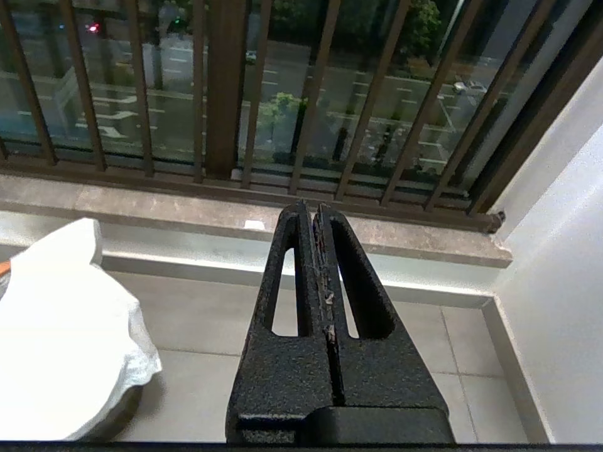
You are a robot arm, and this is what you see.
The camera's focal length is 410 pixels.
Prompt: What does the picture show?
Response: A black gripper points towards a barred window above a tiled floor, with a white bag or cloth on the left and a street outside.

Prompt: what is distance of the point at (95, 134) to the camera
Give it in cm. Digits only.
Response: 97.8

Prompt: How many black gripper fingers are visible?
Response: There are two black gripper fingers.

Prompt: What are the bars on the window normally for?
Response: They are normally used to stop people from falling out or breaking in.

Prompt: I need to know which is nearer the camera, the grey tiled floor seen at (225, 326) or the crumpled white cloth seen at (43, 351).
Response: crumpled white cloth

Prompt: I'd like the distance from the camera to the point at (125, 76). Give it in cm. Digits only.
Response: 91.6

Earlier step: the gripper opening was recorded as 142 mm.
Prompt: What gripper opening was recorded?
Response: The recorded gripper opening was 142 mm.

